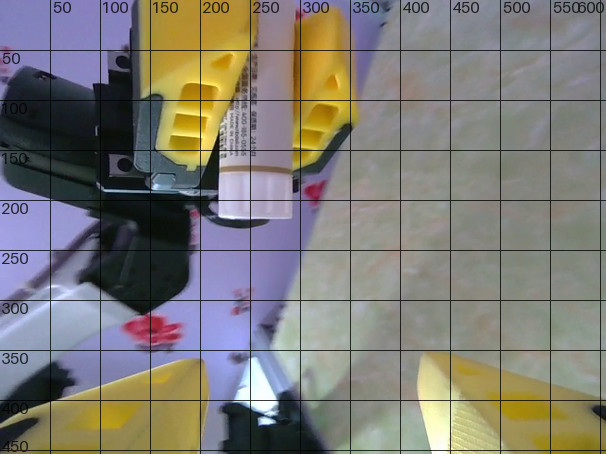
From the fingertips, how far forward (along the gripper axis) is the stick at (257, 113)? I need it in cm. 4.9 cm
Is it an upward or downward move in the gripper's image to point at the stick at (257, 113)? up
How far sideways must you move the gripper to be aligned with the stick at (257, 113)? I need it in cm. left 1.7 cm
